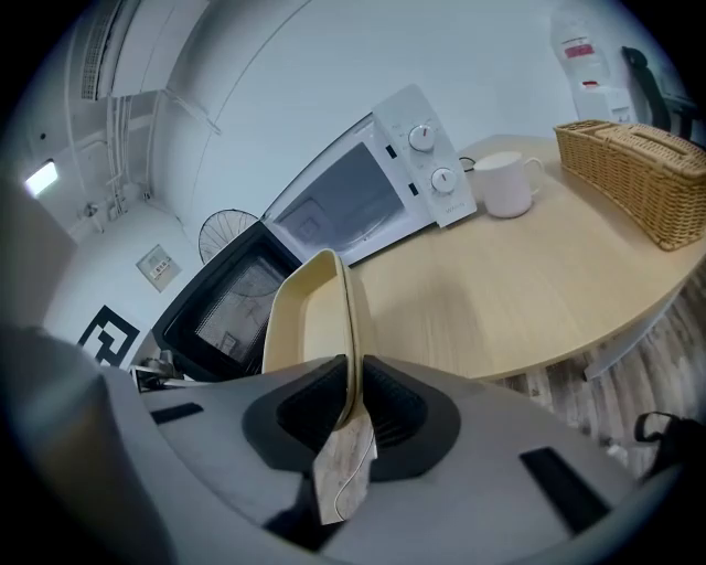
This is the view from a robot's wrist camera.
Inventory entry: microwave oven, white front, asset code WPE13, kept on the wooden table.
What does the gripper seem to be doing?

It seems to be putting a yellowish container into an open microwave or taking it out.

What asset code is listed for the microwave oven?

WPE13

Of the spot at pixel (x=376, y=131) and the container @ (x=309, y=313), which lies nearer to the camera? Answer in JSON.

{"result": "container @ (x=309, y=313)"}

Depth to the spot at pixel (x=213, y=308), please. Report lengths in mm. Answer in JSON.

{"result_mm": 262}

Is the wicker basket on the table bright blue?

No, the wicker basket is a natural tan colour.

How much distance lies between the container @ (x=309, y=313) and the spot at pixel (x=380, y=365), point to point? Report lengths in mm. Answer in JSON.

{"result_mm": 131}

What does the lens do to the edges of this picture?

It curves them and darkens the corners.

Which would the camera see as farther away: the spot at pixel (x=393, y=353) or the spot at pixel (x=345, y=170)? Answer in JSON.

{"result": "spot at pixel (x=345, y=170)"}

